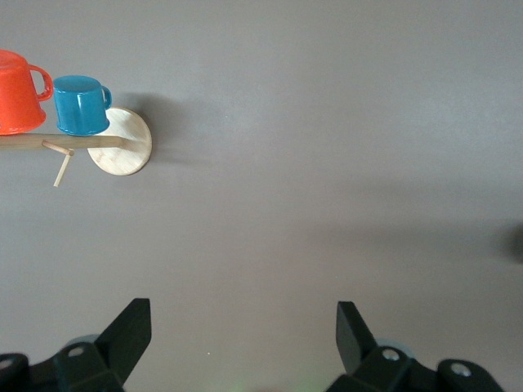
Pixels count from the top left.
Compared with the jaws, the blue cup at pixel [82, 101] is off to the left.
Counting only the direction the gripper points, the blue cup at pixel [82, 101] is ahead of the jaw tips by 12.0in.
